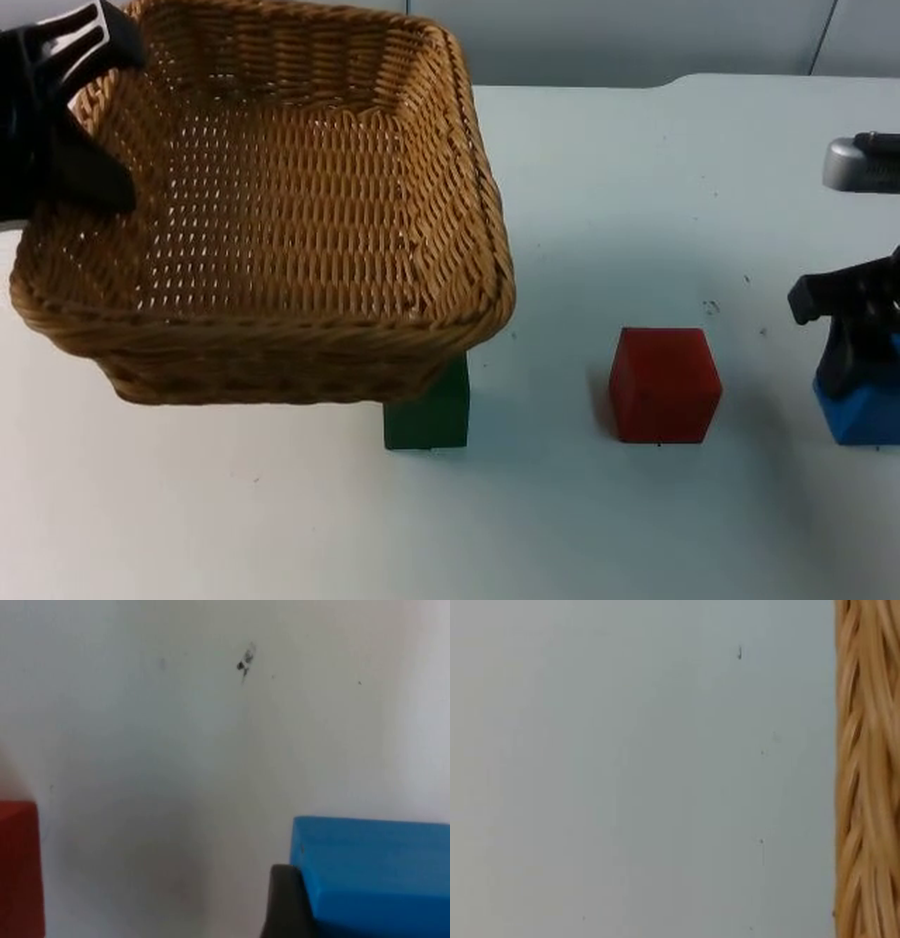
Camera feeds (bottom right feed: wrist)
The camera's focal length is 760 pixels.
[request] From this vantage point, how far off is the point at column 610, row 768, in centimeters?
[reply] 28.8 cm.
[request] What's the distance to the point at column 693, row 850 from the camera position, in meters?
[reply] 0.297 m.
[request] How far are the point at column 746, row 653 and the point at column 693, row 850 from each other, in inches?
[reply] 3.6 in.
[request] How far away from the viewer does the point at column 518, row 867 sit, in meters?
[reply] 0.262 m.
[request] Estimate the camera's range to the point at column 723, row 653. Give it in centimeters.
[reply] 32.5 cm.
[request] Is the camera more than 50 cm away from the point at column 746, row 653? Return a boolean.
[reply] False
